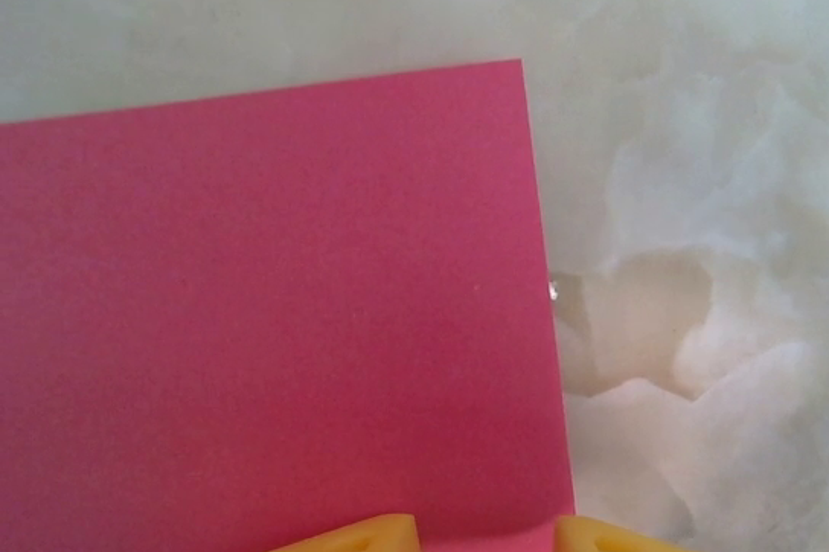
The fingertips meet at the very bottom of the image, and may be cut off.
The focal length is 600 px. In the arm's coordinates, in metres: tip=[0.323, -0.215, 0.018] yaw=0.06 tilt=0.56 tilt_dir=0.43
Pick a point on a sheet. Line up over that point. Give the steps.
Sheet: pixel (259, 334)
Spot straight below the gripper: (468, 527)
Offset right in the picture ≈ -0.028 m
Offset up in the picture ≈ 0.036 m
Picture right, in the arm's axes = (cos(yaw), sin(yaw)) = (cos(0.06), sin(0.06)) = (0.998, 0.060)
Picture up, in the arm's axes = (-sin(yaw), cos(yaw)) = (-0.060, 0.998)
Move = offset right · picture right + offset up · picture up = -0.028 · (0.998, 0.060) + 0.036 · (-0.060, 0.998) = (-0.030, 0.034) m
New position = tip + move = (0.323, -0.215) + (-0.030, 0.034) = (0.293, -0.181) m
Length of the move = √((-0.030)² + 0.034²) = 0.045 m
Lined up to begin with (within 0.02 m)? 0.045 ≥ 0.02, so no
